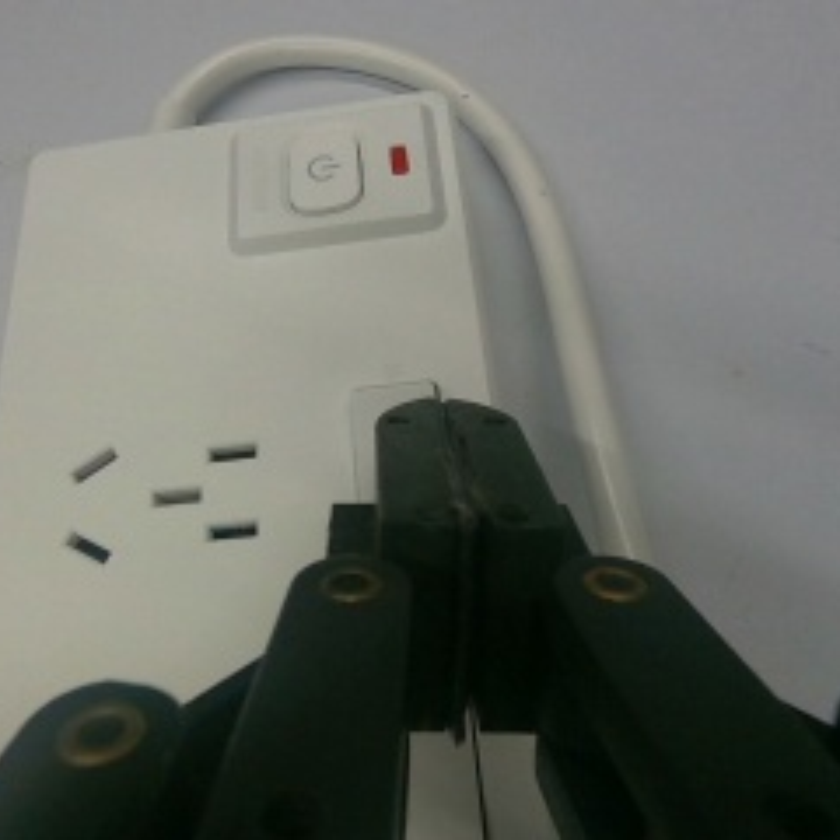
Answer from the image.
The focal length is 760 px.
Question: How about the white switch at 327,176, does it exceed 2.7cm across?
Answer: nope

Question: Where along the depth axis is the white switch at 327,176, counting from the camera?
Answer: about 135mm

